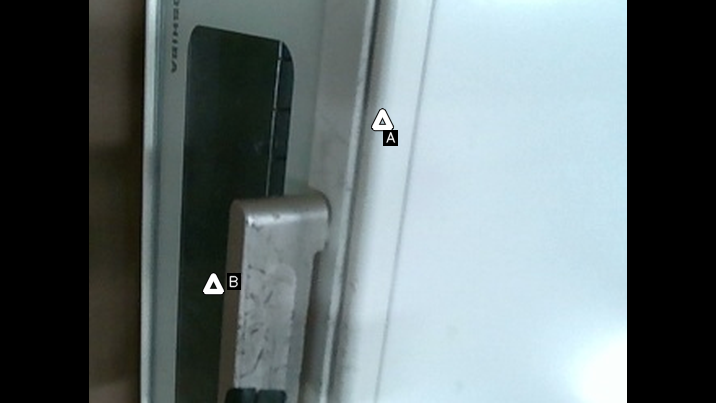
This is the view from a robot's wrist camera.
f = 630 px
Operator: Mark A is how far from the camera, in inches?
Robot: 6.5 inches
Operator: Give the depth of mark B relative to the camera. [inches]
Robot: 10.3 inches
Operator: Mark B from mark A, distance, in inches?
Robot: 5.1 inches
